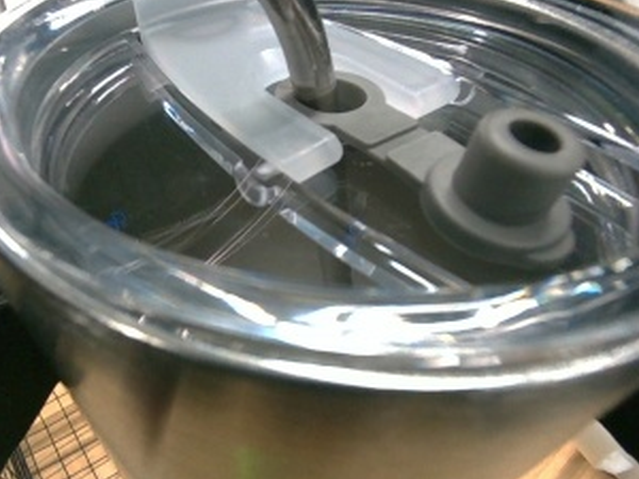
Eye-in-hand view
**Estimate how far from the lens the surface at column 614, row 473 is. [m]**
0.307 metres.

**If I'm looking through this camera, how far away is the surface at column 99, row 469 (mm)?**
263 millimetres.

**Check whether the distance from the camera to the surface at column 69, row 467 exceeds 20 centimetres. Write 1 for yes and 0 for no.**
1

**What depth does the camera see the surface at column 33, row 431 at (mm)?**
274 millimetres.

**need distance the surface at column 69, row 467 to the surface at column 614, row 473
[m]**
0.337 metres.

